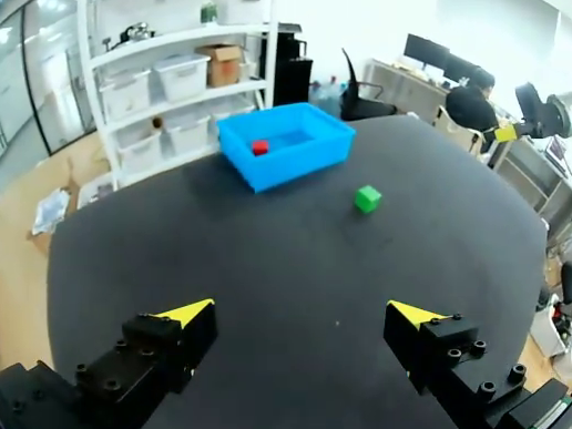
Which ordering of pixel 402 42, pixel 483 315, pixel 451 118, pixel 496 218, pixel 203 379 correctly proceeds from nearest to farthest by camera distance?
pixel 203 379, pixel 483 315, pixel 496 218, pixel 451 118, pixel 402 42

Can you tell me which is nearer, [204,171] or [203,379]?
[203,379]

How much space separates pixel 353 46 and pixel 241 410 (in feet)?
9.196

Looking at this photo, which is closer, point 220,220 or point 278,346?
point 278,346

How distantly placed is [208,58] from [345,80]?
1704 mm

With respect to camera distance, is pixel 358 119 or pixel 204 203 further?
pixel 358 119

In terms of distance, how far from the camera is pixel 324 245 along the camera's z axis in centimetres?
32.8

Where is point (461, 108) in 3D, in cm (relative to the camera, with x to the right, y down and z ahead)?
(128.4, -80.4, 123.6)

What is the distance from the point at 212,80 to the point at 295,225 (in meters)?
1.319

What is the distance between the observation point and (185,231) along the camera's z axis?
0.328 m

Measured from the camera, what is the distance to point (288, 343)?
0.234 metres

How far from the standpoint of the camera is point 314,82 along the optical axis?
201.9 centimetres

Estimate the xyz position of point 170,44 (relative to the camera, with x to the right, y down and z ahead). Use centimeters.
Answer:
(-83.7, -118.9, 117.4)

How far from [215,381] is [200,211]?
0.252 metres

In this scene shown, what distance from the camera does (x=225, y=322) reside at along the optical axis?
246 mm

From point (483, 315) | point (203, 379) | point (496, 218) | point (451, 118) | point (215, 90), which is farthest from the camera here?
point (451, 118)

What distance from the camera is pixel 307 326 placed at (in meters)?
0.248

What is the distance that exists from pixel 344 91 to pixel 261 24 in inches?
38.22

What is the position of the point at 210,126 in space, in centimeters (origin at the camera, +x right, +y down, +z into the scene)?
(-53.0, -60.3, 147.9)

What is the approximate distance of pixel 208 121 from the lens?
146.1 centimetres

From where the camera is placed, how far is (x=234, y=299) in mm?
265

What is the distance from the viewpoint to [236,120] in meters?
0.444

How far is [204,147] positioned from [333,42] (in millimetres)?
1657
